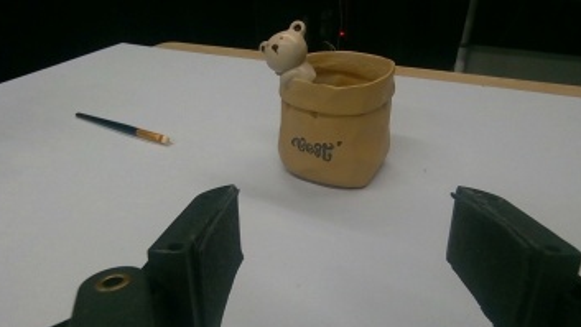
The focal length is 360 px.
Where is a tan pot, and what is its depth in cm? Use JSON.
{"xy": [336, 107], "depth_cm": 21.9}
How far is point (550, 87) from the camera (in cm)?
43.0
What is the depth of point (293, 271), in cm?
20.3
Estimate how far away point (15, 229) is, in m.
0.245
